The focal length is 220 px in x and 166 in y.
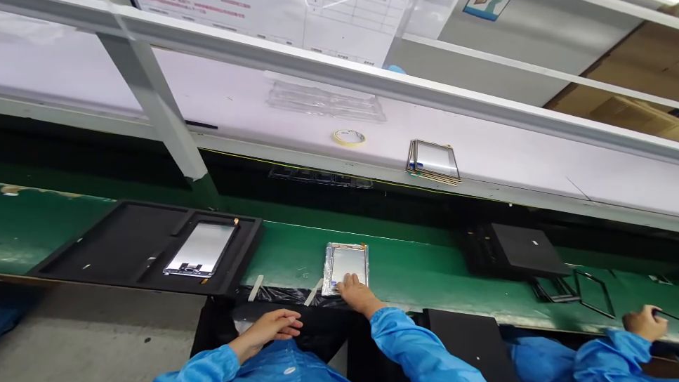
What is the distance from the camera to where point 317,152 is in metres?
0.531

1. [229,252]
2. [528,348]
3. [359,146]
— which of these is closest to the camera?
[359,146]

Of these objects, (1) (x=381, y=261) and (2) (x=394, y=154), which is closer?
(2) (x=394, y=154)

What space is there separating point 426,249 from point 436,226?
268 millimetres

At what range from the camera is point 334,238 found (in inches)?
34.19

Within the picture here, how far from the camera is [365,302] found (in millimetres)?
537

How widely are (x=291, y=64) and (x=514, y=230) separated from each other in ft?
3.261

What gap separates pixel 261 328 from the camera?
426 millimetres

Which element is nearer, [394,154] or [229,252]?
[394,154]

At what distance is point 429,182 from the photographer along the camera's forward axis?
1.853 ft

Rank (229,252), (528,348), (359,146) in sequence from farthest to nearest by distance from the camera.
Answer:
(528,348) > (229,252) > (359,146)

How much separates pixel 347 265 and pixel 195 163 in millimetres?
601

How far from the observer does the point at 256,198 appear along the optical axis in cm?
100.5

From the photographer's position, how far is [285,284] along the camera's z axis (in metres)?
0.698

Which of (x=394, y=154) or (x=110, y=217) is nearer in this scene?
(x=394, y=154)

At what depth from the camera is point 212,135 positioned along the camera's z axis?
0.496 m

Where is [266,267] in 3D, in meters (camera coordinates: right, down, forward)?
(-0.249, 0.347, 0.736)

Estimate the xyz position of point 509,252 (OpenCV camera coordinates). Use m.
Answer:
(0.589, 0.284, 0.734)

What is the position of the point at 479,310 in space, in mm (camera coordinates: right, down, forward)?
(507, 571, 756)

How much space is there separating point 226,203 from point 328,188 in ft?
1.487

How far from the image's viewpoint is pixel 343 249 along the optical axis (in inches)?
30.27

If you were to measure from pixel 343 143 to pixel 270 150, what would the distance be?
0.183m

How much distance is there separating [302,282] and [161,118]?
0.682 meters
